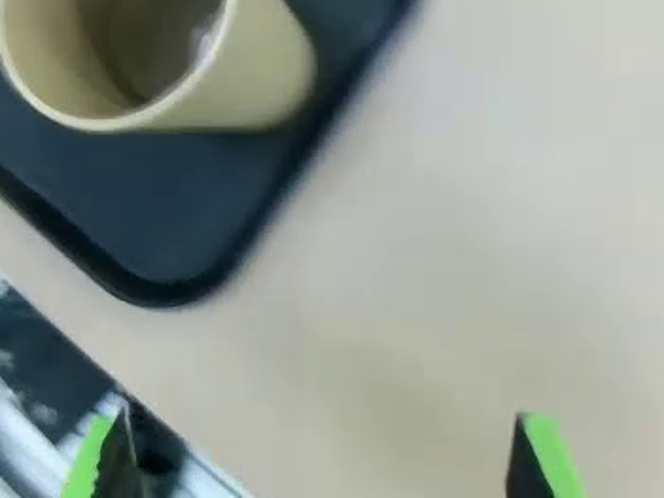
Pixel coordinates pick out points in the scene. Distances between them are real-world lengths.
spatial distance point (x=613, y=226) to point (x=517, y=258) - 53 mm.
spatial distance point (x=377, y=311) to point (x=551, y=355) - 94 mm.
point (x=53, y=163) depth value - 380 mm.
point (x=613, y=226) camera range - 330 mm.
